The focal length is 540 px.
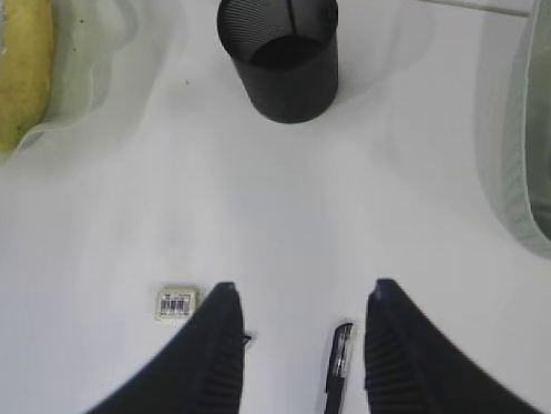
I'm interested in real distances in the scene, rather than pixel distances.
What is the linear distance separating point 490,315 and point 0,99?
41.5 cm

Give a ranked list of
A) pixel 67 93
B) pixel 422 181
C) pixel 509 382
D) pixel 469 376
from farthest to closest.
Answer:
pixel 67 93, pixel 422 181, pixel 509 382, pixel 469 376

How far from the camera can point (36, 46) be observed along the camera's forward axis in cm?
46.8

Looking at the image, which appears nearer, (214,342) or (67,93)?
(214,342)

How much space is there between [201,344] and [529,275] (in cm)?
37.3

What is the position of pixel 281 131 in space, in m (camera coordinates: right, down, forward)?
(0.005, -0.063, 0.454)

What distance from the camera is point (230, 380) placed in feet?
0.340

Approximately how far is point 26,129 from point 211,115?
147 mm

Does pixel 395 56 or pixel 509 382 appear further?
pixel 395 56

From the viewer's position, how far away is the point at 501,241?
0.410 meters

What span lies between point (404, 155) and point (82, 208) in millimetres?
270

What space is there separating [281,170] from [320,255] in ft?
0.255

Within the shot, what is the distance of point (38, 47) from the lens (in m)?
0.469

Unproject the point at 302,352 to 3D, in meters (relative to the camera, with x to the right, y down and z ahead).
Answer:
(0.020, 0.109, 0.417)

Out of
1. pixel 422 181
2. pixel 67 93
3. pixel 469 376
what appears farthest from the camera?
pixel 67 93

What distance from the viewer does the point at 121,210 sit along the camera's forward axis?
1.512 ft

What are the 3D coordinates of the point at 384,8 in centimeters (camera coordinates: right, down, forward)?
(9.4, -17.3, 46.4)

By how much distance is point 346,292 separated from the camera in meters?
0.420

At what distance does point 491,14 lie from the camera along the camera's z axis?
0.447 metres

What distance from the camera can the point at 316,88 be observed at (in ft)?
1.301

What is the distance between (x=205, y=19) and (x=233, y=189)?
16.0 cm

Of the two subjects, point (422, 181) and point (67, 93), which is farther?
point (67, 93)

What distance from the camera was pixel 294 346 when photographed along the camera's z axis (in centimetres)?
41.8
